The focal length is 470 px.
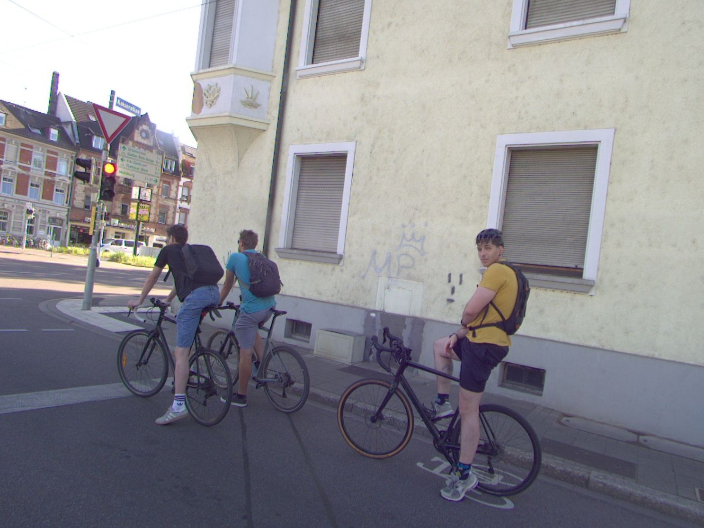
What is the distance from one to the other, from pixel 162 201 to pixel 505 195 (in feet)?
216

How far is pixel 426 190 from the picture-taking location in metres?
7.36

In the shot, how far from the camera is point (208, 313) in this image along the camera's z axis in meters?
4.47

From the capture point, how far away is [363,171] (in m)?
8.04

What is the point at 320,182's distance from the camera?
879 centimetres

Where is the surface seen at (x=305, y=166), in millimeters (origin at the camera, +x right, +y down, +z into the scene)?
(-874, -1783, 8993)

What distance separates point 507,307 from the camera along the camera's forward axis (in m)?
3.42

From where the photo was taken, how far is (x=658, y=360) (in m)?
5.49

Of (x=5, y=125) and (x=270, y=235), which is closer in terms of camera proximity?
(x=270, y=235)

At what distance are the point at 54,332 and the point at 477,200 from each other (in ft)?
23.5

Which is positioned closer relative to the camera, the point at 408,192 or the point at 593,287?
the point at 593,287

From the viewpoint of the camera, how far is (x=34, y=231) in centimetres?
5350

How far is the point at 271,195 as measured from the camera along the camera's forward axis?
29.6 feet

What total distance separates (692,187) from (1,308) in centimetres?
1174

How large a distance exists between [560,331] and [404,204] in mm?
3010

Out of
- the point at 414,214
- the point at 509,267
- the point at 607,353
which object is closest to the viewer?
the point at 509,267

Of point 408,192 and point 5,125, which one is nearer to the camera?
point 408,192

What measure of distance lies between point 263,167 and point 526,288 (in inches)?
274

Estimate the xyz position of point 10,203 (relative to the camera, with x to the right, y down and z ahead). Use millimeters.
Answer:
(-36103, -6104, 51199)

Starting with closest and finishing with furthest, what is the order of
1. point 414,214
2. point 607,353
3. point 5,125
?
point 607,353 → point 414,214 → point 5,125

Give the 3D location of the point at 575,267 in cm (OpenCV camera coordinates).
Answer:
(305, 5, 624)

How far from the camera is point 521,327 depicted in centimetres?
345

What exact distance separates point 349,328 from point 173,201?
6503 centimetres
